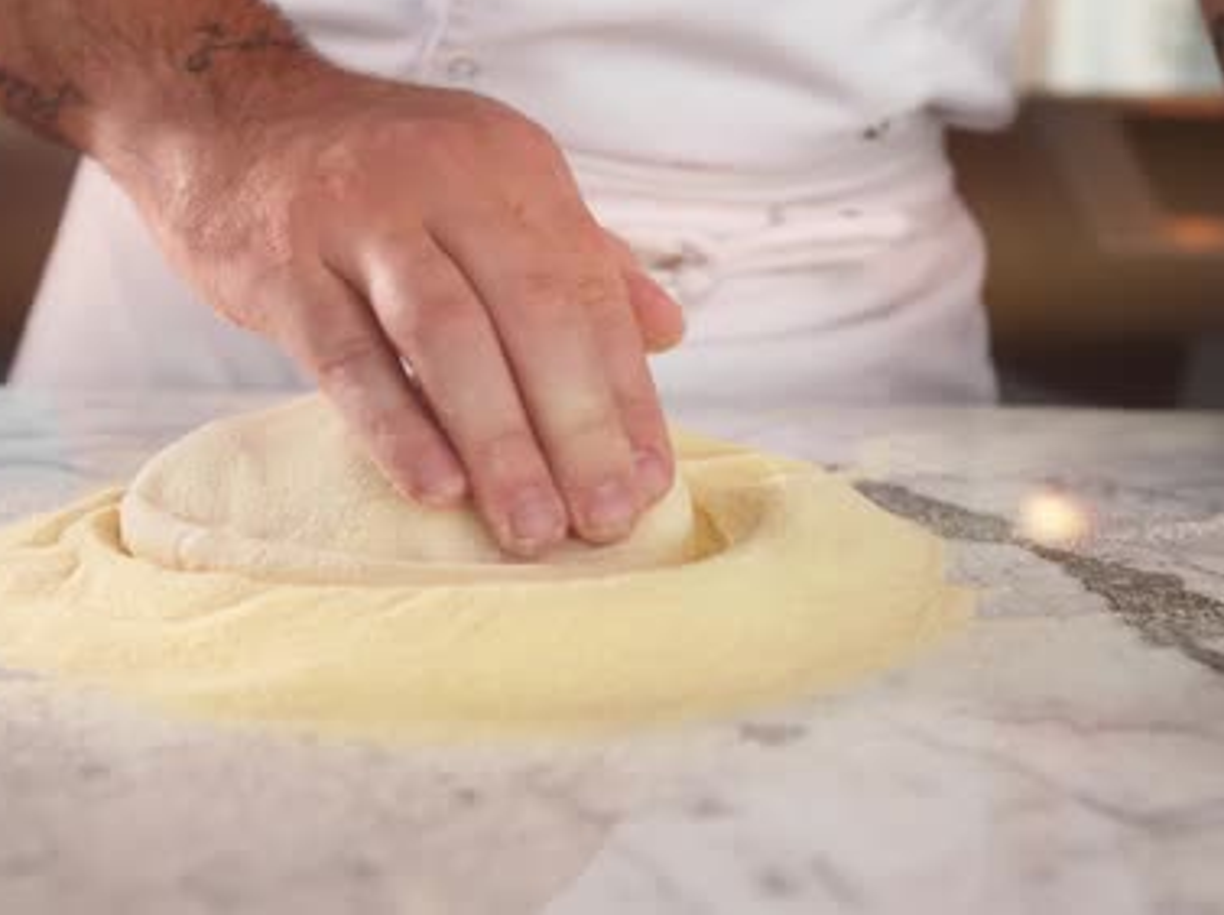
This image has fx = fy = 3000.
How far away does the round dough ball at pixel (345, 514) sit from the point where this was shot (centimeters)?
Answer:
86.5 cm
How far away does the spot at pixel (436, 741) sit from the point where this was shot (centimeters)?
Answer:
73.6 cm
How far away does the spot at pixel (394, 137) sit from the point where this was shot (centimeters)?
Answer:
89.8 cm
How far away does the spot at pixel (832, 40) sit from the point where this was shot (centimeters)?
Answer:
118.6 cm
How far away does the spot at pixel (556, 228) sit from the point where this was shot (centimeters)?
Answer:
88.2 cm
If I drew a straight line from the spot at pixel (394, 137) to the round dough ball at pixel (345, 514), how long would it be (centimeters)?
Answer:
11.7 cm
